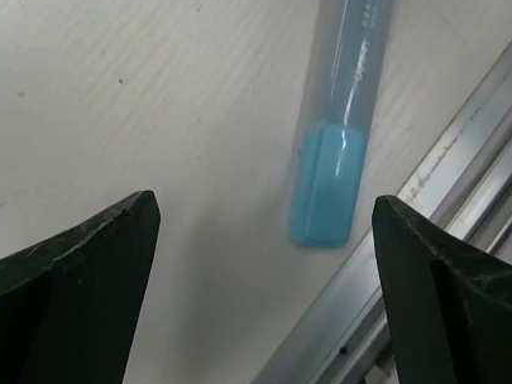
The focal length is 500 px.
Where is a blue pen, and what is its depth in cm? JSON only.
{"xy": [344, 82], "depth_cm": 17.8}
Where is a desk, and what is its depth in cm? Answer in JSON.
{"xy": [76, 32], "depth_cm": 17.6}
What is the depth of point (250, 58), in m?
0.184
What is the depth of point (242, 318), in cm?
19.2
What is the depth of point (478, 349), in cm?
7.0
